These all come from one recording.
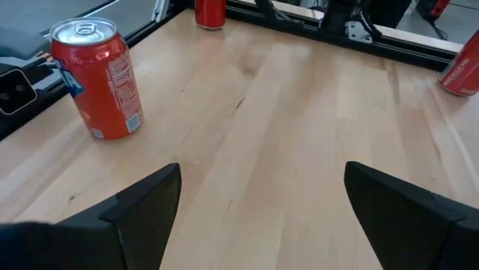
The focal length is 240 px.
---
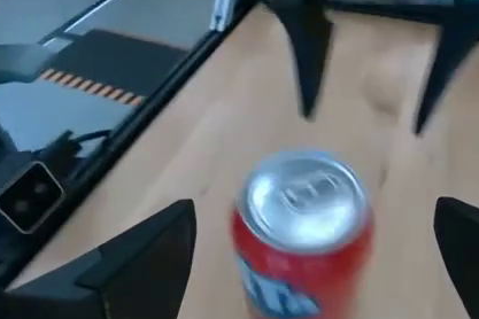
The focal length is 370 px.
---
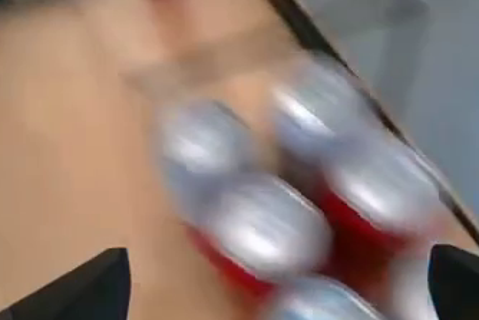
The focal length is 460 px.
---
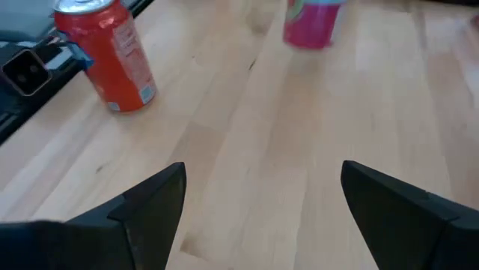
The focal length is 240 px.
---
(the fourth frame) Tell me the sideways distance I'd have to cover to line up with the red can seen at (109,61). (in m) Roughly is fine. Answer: 0.13 m left
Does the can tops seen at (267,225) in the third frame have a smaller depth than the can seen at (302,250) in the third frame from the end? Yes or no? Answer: no
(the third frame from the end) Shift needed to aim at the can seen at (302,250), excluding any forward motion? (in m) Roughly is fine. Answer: 0.00 m left, 0.03 m down
